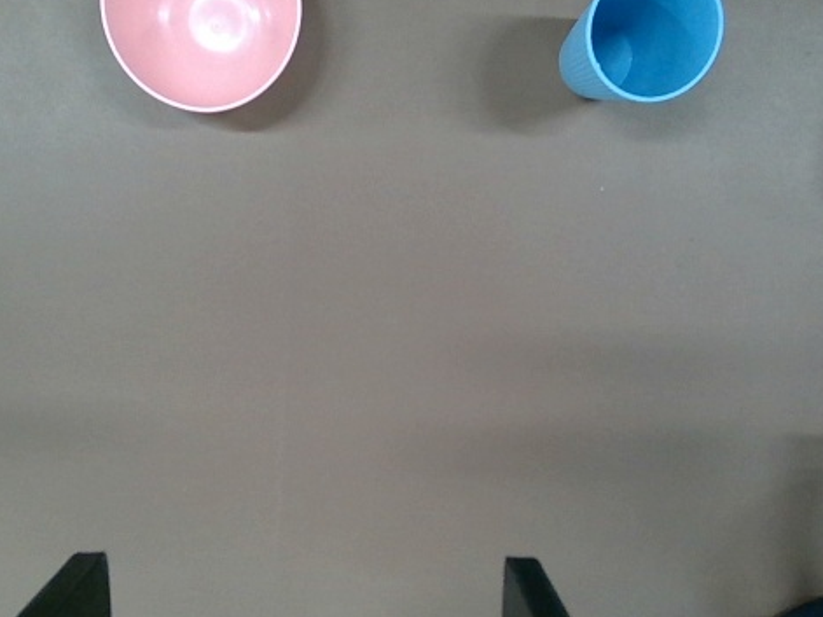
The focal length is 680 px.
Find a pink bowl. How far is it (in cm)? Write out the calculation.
Pixel: (200, 6)
Edges: (102, 8), (301, 8)
Span in the image = 301 - 102 = 199 px
Real span ≈ 13.7 cm
Distance from the camera = focal length × real span / span in the image = 680 × 13.7 / 199 = 46.8 cm
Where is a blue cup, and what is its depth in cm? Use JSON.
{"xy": [645, 30], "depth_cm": 48.0}
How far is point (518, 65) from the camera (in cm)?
51.3
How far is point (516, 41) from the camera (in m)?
0.509
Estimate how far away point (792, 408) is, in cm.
56.8
